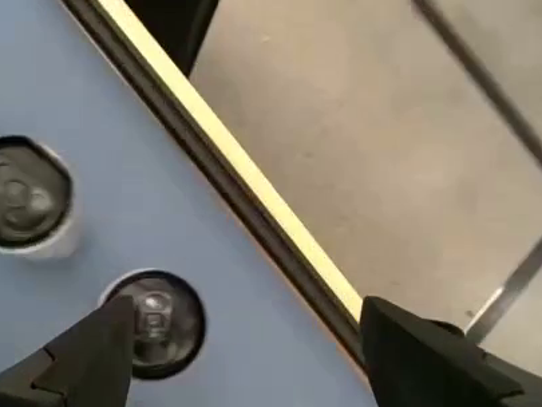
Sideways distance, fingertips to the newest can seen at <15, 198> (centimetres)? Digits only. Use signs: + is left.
+11.0
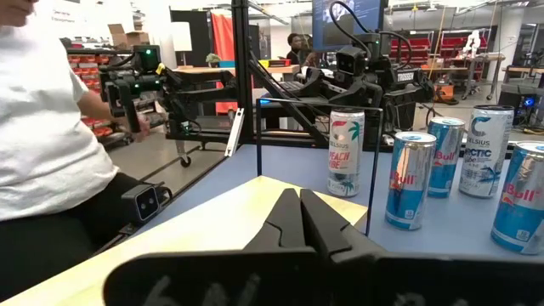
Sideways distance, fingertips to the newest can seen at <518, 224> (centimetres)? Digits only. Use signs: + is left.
-29.5
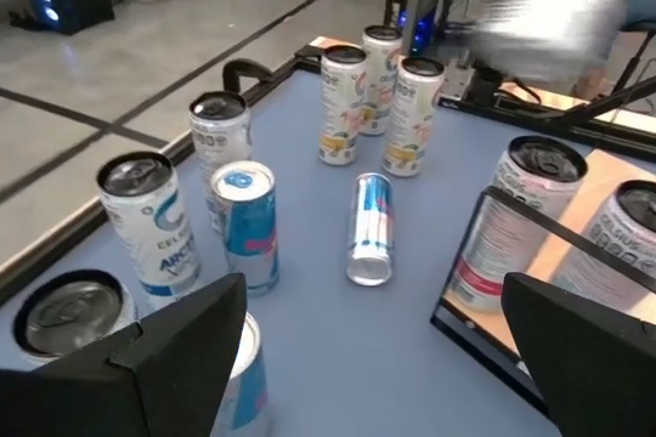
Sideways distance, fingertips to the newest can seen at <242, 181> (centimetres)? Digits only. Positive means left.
+9.1
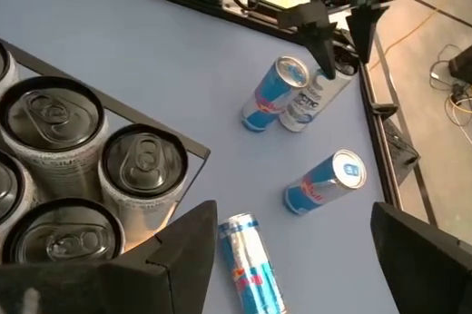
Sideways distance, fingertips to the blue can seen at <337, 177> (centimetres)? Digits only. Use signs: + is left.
-6.4
